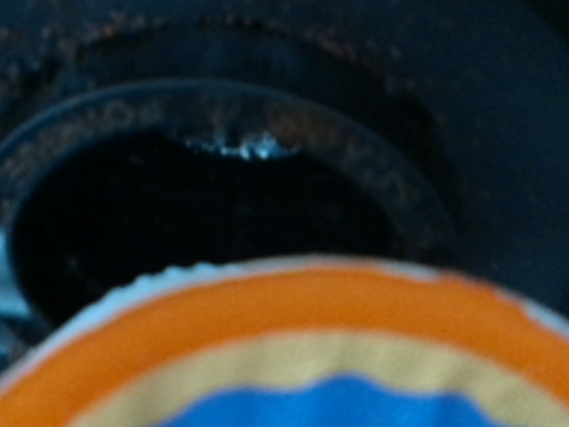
- Depth reading at pixel (514, 120), in mm? No need to be exact. Tell me briefly.
- Maybe 99 mm.
- Depth of pixel (161, 117) from the viewer, in mm? No need to be exact. Tell me briefly.
- 91 mm or so.
- I'm trying to figure out how much farther back pixel (117, 253) is than pixel (87, 137). Any idea, in mm? No need to be exact. Tell me briefly.
- 36 mm more distance.
